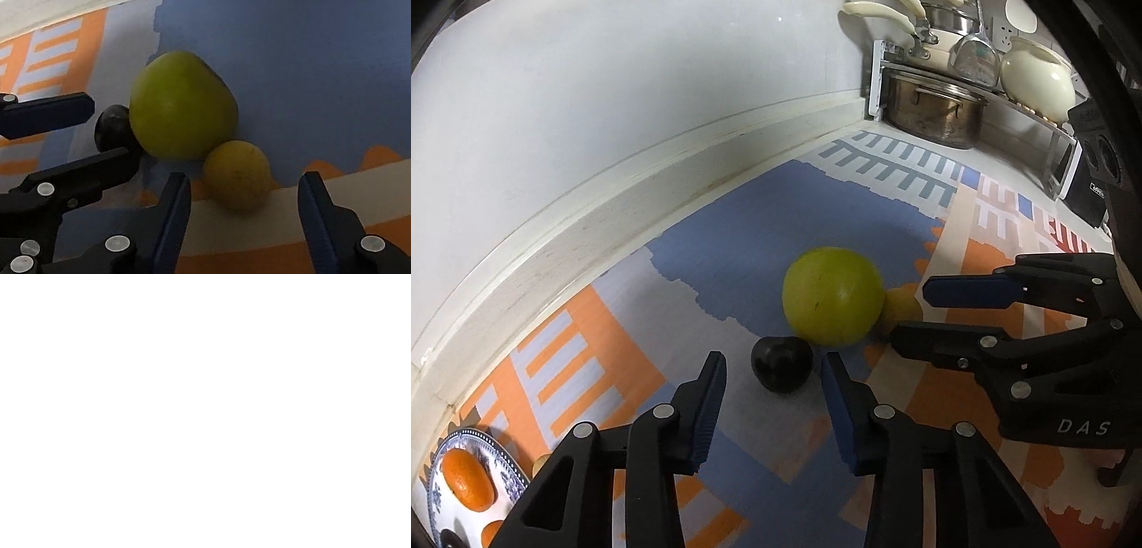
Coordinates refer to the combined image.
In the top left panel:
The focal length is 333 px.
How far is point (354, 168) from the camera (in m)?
0.138
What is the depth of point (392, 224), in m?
0.117
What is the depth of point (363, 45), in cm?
18.6
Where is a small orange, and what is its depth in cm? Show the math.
Position in the image: (238, 174)
Opposite edges: (208, 156), (268, 196)
Span in the image = √((268 - 208)² + (196 - 156)²) = 72 px
Real span ≈ 2.9 cm
Depth = focal length × real span / span in the image = 333 × 2.9 / 72 = 13.4 cm
